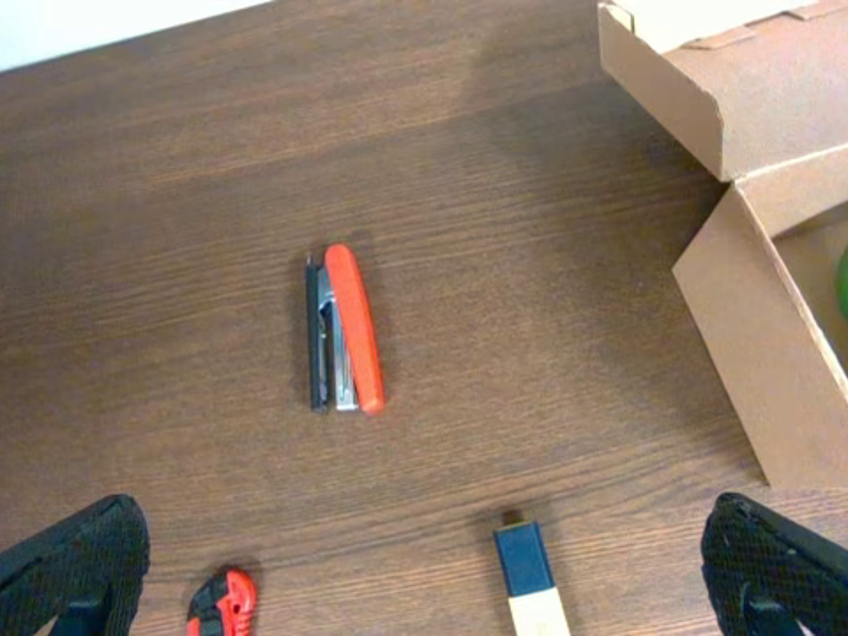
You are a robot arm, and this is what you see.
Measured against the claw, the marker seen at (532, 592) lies right.
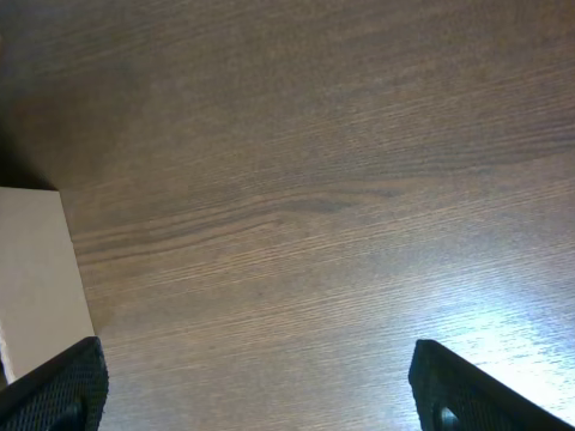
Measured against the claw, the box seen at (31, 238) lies left.
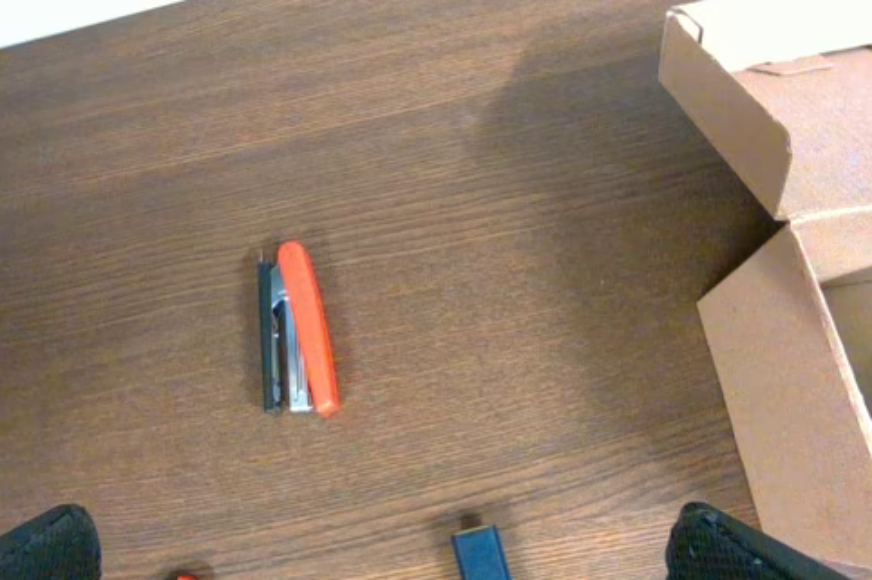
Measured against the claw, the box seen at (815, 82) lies right.
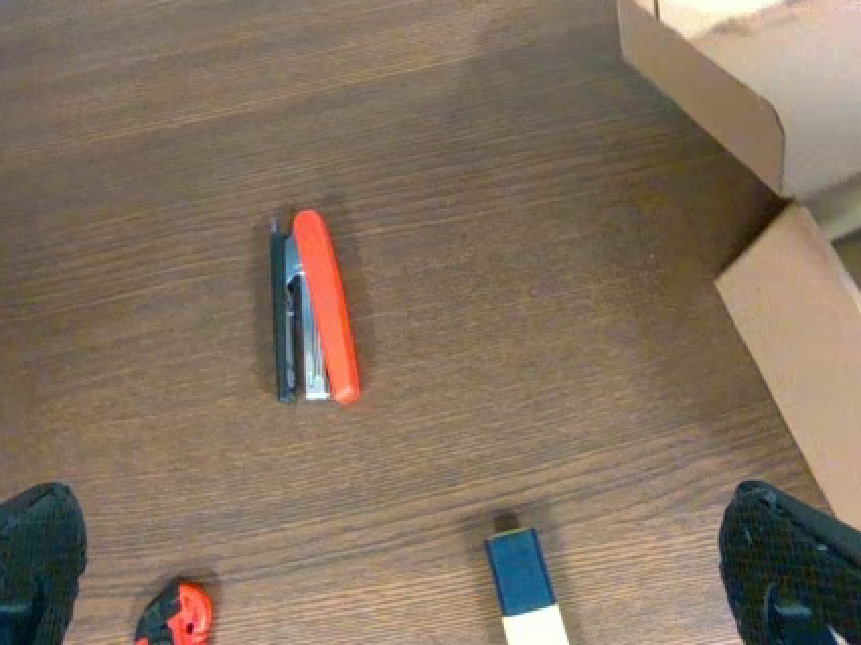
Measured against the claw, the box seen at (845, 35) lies right.
